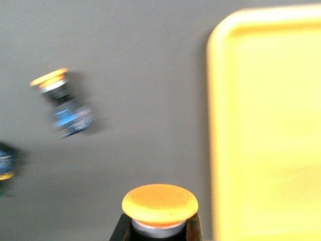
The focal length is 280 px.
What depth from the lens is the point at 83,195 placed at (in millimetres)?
405

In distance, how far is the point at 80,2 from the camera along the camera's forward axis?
351 mm

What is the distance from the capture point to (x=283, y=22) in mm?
324

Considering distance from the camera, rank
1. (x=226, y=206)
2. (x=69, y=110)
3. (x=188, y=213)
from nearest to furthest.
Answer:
(x=188, y=213) < (x=69, y=110) < (x=226, y=206)

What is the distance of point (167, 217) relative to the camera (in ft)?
0.431

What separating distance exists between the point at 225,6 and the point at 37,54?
0.245m

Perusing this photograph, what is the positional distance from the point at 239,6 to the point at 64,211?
37.0 cm

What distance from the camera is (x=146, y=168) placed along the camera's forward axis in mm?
393

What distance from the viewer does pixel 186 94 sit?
1.212 feet

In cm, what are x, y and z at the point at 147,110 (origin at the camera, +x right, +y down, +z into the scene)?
(-1.7, -1.3, 37.6)

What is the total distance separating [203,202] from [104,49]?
9.96 inches

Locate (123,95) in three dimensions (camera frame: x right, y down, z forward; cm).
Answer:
(-4.9, -3.3, 37.3)

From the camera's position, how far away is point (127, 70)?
366 mm

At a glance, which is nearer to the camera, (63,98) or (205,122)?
(63,98)

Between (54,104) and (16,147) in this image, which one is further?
(16,147)

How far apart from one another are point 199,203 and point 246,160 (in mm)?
92

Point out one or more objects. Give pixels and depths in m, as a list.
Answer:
- yellow button (159, 205): 0.139 m

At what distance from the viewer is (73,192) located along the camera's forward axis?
1.327 ft
